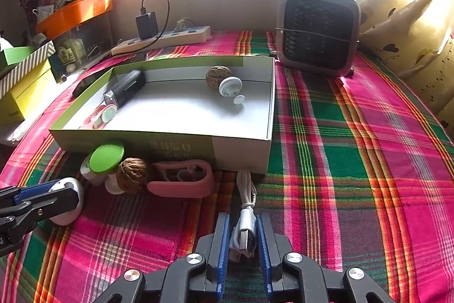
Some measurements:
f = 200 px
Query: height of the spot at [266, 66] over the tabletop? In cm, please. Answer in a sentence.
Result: Its height is 2.6 cm.
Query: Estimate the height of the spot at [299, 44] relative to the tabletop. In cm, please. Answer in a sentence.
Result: Its height is 4.5 cm.
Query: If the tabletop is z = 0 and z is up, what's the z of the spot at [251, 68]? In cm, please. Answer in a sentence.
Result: Its height is 2.2 cm.
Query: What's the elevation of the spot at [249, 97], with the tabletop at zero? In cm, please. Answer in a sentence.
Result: It's 0.0 cm up.
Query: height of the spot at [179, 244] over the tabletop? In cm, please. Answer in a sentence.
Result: It's 0.0 cm up.
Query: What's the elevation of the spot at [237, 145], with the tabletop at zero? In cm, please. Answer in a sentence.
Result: Its height is 3.0 cm.
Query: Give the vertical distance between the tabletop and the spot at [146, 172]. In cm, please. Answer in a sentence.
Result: It's 2.2 cm up.
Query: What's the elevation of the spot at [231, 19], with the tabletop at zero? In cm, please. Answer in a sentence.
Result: Its height is 2.9 cm.
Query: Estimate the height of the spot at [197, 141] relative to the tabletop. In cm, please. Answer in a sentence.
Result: It's 3.1 cm up.
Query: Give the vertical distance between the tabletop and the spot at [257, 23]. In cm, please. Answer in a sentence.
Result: Its height is 1.8 cm.
